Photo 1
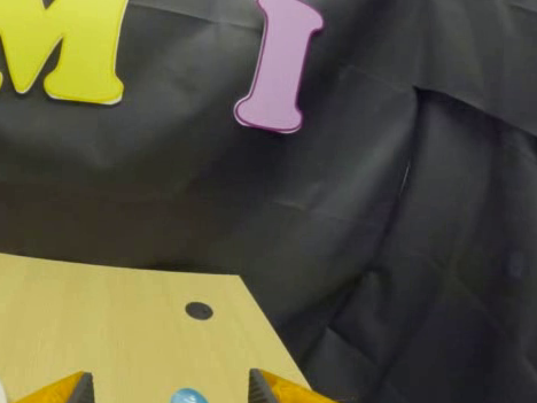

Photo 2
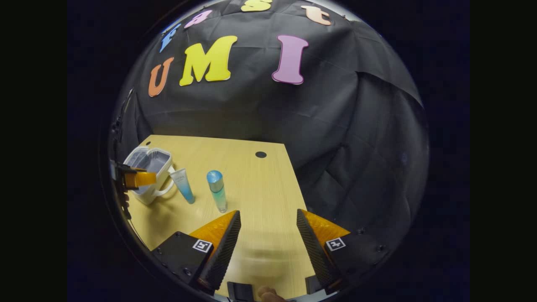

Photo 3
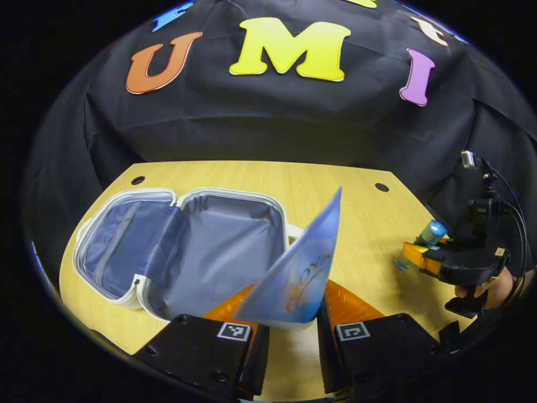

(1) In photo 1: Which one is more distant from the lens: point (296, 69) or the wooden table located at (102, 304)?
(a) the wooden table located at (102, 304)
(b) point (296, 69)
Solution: (b)
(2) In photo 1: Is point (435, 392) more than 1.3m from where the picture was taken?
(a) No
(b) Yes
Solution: (a)
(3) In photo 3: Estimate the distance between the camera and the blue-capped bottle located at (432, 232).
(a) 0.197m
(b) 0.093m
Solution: (a)
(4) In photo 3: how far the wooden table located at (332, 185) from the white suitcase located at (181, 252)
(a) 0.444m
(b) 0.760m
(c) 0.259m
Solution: (a)
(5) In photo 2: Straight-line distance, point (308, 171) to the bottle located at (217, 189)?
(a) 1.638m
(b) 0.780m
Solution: (b)
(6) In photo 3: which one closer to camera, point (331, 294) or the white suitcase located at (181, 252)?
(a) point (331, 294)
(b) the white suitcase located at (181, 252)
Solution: (a)
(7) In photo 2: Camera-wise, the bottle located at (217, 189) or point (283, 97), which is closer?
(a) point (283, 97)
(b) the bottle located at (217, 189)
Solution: (b)
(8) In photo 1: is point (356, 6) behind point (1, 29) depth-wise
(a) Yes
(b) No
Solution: (a)
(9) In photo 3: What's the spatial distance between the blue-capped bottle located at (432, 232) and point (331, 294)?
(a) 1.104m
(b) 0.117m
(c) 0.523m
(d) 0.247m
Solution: (d)
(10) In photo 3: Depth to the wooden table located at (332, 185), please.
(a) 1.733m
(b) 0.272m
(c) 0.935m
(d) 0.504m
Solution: (d)
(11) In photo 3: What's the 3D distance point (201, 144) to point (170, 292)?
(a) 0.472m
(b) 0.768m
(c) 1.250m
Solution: (a)
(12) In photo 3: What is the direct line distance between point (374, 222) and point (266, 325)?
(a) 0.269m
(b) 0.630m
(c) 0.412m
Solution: (c)
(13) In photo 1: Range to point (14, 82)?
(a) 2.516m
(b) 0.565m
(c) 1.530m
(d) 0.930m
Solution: (b)
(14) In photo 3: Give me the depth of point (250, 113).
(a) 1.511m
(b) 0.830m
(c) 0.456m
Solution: (c)
